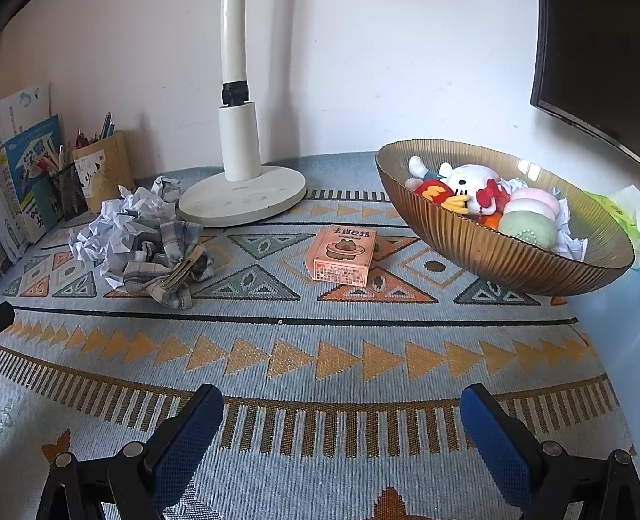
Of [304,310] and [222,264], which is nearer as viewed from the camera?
[304,310]

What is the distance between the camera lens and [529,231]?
0.577ft

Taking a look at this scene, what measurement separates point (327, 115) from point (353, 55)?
98 mm

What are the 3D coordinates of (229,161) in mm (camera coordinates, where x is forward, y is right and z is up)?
(345, -116, 129)

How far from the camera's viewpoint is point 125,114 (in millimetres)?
369

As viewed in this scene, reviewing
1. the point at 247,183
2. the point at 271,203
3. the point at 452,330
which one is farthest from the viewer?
the point at 247,183

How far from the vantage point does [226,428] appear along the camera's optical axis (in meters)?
0.126

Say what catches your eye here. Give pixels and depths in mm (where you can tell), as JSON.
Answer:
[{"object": "tissue pack", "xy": [624, 215]}, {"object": "white desk lamp", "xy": [242, 159], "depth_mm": 344}, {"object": "monitor", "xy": [619, 65]}, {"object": "plaid cloth", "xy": [168, 265], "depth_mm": 211}, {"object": "amber ribbed bowl", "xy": [515, 263], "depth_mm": 147}, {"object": "small pink box", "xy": [342, 254], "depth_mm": 213}]

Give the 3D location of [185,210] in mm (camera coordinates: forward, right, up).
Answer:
(301, -152, 60)

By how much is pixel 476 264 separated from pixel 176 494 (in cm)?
20.1

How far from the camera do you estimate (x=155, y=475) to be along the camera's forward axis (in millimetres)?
50

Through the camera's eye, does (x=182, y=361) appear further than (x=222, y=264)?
No

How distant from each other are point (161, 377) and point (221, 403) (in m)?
0.084

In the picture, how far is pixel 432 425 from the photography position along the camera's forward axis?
0.406 ft

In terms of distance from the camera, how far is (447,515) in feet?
0.272

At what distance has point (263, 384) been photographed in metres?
0.149

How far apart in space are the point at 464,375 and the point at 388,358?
0.049 m

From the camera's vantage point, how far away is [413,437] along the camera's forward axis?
4.70 inches
